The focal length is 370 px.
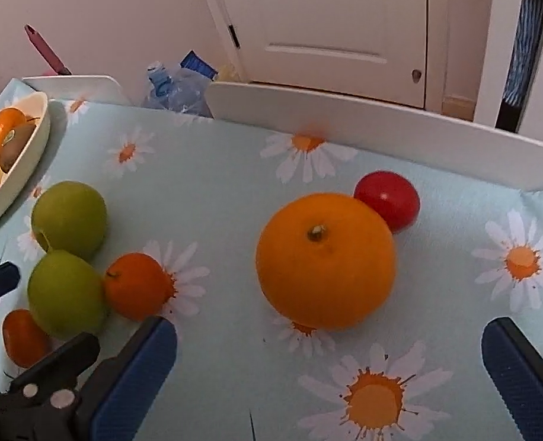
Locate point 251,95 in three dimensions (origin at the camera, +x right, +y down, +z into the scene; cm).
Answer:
(-1.5, -8.0, 22.3)

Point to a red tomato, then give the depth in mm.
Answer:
(388, 200), 164 mm

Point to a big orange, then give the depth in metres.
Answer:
(326, 260), 0.134 metres

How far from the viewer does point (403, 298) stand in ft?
0.53

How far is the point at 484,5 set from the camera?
73.6cm

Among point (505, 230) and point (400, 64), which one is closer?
point (505, 230)

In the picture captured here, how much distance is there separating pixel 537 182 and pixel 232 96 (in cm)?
19.4

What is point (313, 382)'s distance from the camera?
0.506ft

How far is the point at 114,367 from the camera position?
82 millimetres

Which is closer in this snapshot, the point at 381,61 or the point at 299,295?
the point at 299,295

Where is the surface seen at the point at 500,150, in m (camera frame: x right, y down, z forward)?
(0.115, -0.036, 0.156)

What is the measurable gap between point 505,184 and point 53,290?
9.90 inches

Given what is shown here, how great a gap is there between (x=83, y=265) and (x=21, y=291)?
0.394ft

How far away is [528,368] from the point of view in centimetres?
6.9

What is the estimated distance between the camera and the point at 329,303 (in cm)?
13.6

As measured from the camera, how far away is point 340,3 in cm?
98.9

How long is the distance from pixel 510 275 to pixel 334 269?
0.310ft

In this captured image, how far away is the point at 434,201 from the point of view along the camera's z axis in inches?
7.16

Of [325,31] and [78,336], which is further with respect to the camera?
[325,31]
